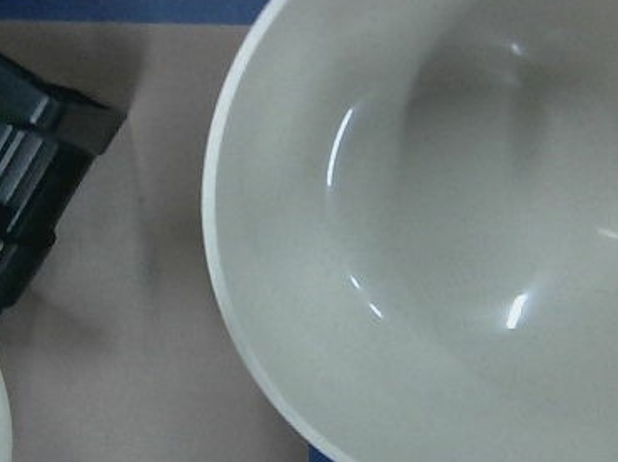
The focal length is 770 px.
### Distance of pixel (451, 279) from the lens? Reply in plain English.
0.260 m from the camera.

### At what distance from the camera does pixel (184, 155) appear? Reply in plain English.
0.250 m or so.

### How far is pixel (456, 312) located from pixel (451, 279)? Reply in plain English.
Estimated: 0.011 m.

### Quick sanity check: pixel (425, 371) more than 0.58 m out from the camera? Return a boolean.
False

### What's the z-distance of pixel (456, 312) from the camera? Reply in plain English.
0.260 m, roughly.

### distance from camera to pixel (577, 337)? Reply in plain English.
0.239 m.

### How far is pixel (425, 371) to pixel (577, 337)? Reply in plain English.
My estimate is 0.047 m.

